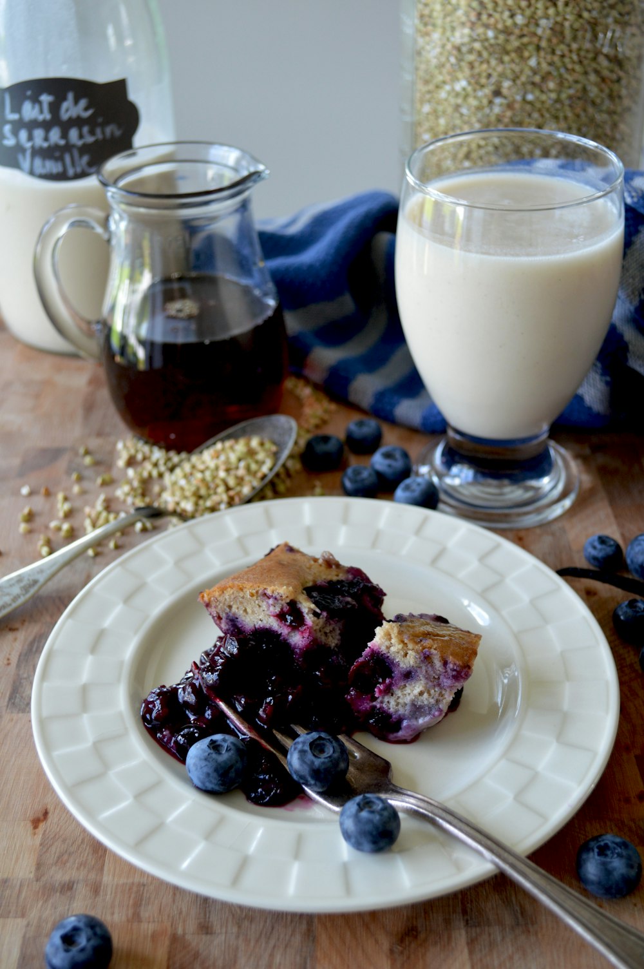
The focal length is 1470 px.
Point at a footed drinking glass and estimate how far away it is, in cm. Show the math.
Pixel: (505, 307)
Endpoints: (494, 527), (517, 129)
Size in the image = sqrt((517 - 494)^2 + (527 - 129)^2) = 399 px
True size: about 14.6 cm
Distance from the camera = focal length * true size / size in the image = 1470 * 14.6 / 399 = 53.8 cm
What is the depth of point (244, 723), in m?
0.449
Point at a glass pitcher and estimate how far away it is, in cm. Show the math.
Pixel: (177, 294)
Endpoints: (154, 145), (198, 445)
Size in the image = sqrt((198 - 154)^2 + (445 - 145)^2) = 303 px
True size: about 12.1 cm
Distance from the camera = focal length * true size / size in the image = 1470 * 12.1 / 303 = 58.7 cm
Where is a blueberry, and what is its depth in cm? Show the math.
Pixel: (609, 866)
Endpoints: (580, 847), (637, 884)
Size in the image = sqrt((637 - 580)^2 + (884 - 847)^2) = 68 px
True size: about 1.9 cm
Distance from the camera = focal length * true size / size in the image = 1470 * 1.9 / 68 = 41.1 cm
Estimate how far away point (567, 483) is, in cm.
59.3
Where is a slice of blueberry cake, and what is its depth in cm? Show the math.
Pixel: (298, 602)
Endpoints: (201, 594), (382, 611)
Size in the image = sqrt((382 - 201)^2 + (611 - 594)^2) = 182 px
True size: about 5.7 cm
Distance from the camera = focal length * true size / size in the image = 1470 * 5.7 / 182 = 46.0 cm
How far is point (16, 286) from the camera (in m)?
0.671
